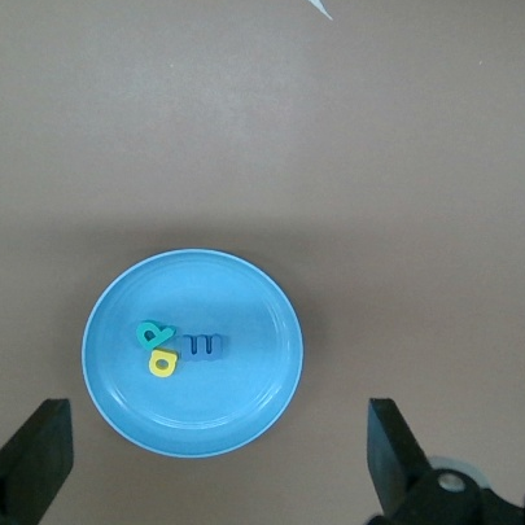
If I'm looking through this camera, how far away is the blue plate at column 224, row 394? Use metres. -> 0.476
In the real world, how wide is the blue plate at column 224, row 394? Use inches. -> 7.7
